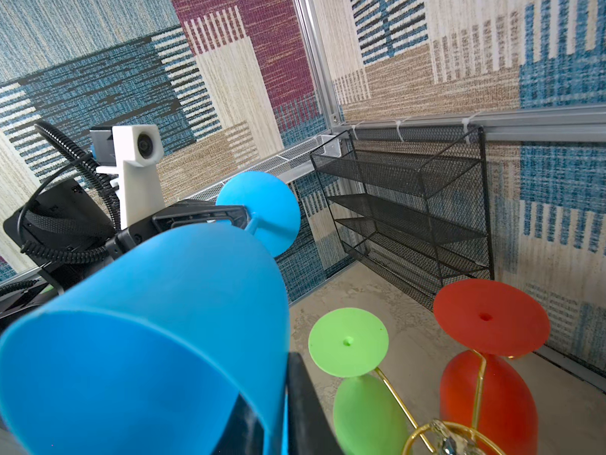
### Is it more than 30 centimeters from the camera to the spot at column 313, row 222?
yes

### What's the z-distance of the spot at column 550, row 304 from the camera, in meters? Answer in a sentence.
Along the camera's viewing axis, the spot at column 550, row 304 is 0.483 meters out.

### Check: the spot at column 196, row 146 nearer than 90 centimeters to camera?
yes

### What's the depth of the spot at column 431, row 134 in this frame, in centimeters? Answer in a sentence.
Along the camera's viewing axis, the spot at column 431, row 134 is 46.5 centimeters out.

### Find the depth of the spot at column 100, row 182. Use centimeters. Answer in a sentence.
The range from the camera to the spot at column 100, row 182 is 22.3 centimeters.

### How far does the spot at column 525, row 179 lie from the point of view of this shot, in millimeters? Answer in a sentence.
The spot at column 525, row 179 sits 428 millimeters from the camera.

